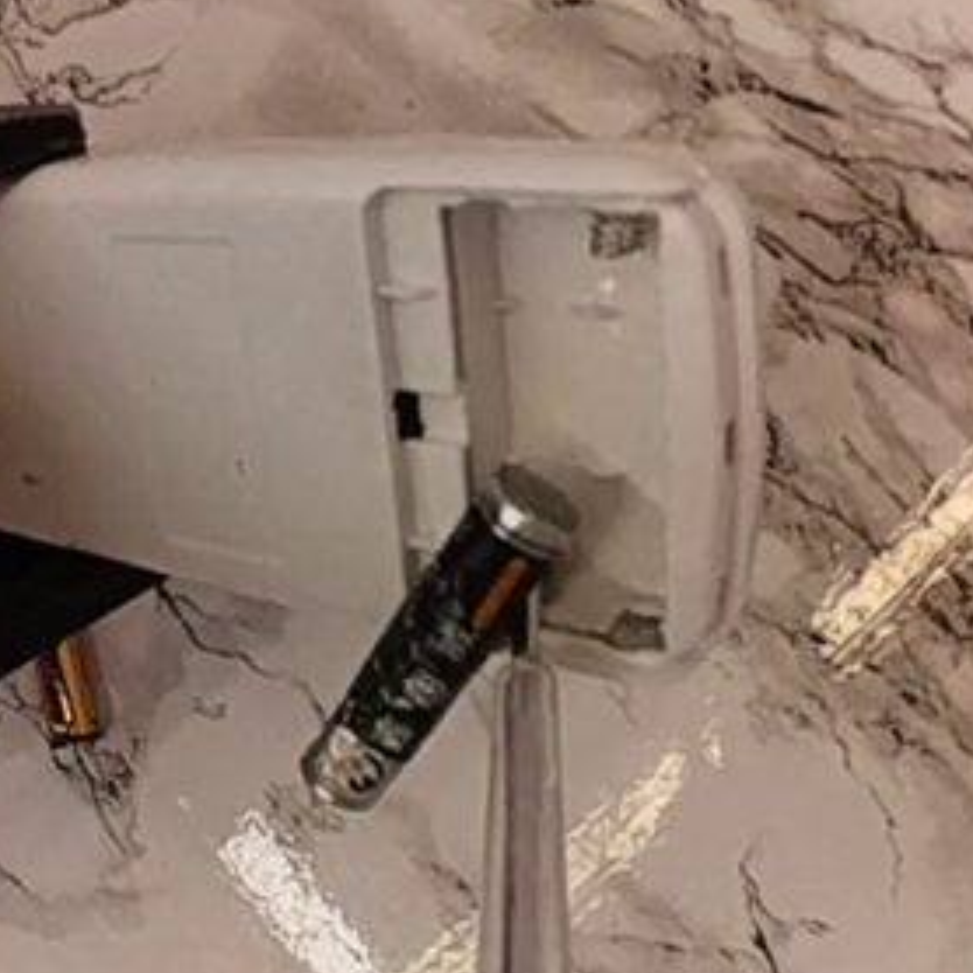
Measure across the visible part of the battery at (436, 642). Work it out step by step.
True size ≈ 1.0 cm
Edge pixels: (396, 614), (476, 671)
Apparent size = √((476 − 396)² + (671 − 614)²) = 98 px
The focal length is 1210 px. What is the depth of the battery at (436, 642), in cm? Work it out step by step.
Distance from the camera = focal length × true size ÷ apparent size = 1210 × 1.0 ÷ 98 = 12.3 cm
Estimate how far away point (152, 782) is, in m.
0.228
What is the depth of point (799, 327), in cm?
21.0
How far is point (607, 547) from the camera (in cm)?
12.4
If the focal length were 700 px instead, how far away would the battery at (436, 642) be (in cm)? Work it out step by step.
Distance from the camera = focal length × true size ÷ apparent size = 700 × 1.0 ÷ 98 = 7.1 cm
